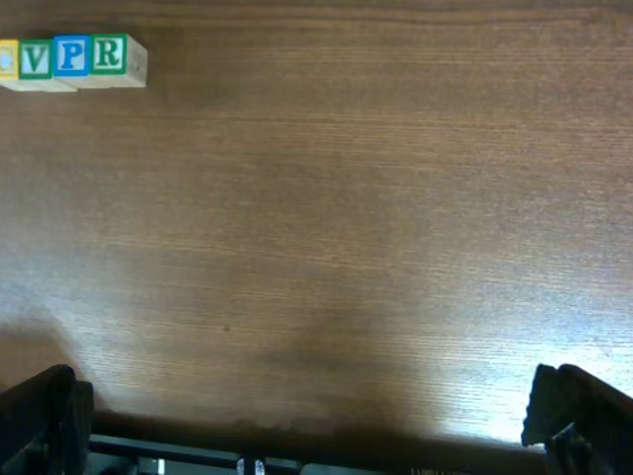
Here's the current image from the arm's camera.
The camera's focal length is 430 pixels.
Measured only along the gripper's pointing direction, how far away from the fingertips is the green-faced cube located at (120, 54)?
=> 0.273 meters
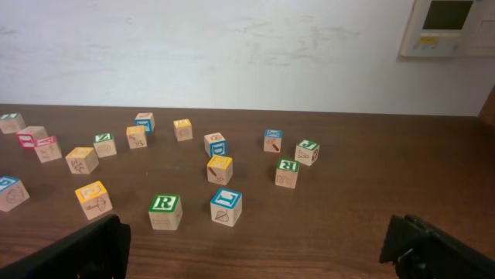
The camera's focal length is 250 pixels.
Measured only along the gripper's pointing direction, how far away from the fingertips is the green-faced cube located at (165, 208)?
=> 0.162 meters
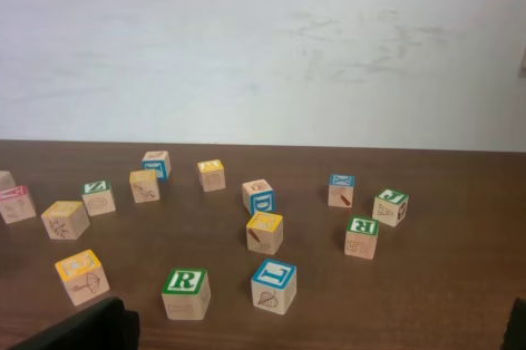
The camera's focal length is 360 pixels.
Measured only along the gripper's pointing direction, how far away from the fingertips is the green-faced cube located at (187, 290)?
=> 0.160 meters
